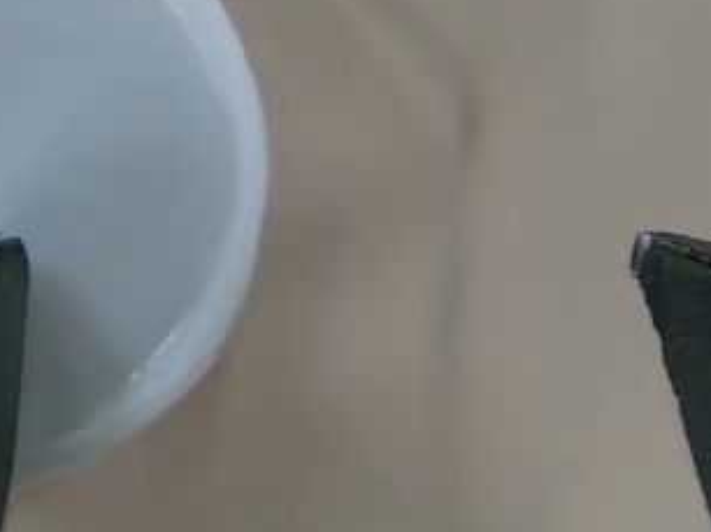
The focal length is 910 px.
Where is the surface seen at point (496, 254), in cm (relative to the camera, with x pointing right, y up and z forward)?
(4.0, 0.4, 26.7)

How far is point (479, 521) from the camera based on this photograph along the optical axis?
0.246 metres

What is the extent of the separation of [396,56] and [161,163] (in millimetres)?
184

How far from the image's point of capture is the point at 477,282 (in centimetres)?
26.4

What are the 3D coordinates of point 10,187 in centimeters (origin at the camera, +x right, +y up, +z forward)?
(-3.8, 0.9, 9.6)

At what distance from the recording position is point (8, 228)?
97mm

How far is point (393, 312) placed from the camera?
25.7cm

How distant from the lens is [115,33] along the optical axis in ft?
0.311

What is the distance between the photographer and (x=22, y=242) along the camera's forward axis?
95 millimetres

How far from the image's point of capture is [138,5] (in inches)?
3.70

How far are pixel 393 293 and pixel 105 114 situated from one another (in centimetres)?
16.8

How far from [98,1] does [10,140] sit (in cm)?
1.8

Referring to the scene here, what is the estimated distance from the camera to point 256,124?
98mm

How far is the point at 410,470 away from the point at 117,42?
6.94 inches

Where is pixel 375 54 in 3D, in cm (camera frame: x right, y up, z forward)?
(0.6, 6.3, 27.0)

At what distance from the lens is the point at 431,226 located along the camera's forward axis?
0.869ft

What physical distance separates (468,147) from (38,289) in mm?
191

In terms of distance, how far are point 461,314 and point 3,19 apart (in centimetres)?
18.6
